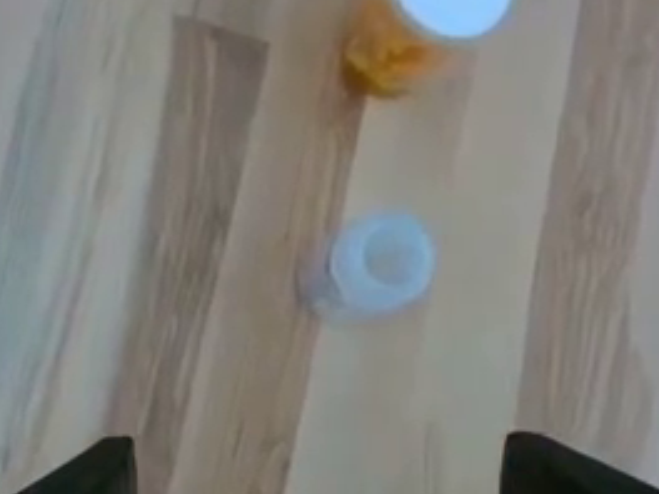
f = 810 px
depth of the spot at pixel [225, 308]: 31.2 cm
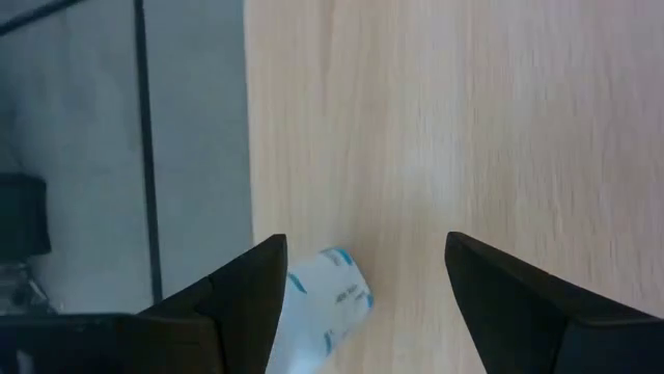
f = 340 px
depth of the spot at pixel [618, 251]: 12.5 cm
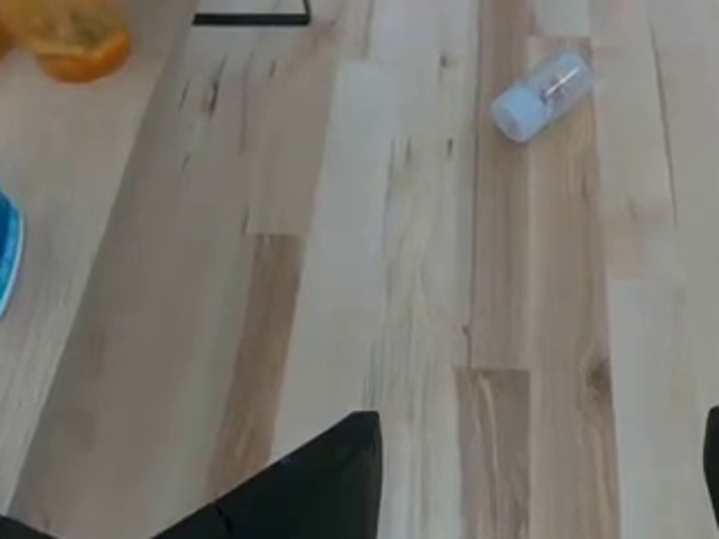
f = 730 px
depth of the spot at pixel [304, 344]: 40.7 cm
